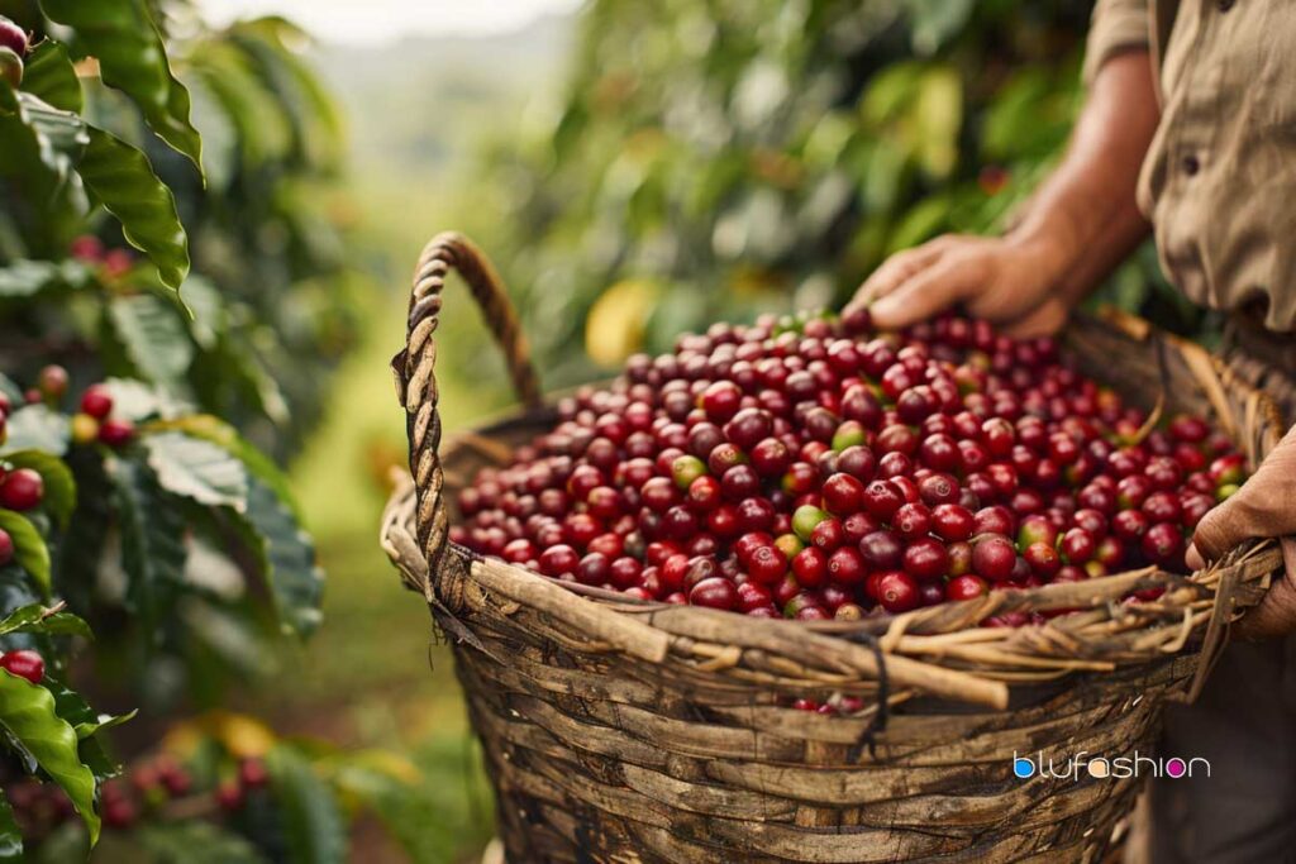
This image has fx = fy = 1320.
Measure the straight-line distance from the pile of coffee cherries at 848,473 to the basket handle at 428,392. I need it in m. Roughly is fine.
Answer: 0.21 m
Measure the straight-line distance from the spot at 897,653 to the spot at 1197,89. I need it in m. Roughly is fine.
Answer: 0.38 m
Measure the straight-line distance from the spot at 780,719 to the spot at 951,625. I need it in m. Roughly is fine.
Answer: 0.08 m
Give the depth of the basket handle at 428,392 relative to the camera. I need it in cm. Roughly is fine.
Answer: 61 cm
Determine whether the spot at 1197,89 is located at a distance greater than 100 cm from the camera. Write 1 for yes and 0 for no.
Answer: 0
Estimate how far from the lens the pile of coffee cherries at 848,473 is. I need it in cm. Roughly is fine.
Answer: 67 cm
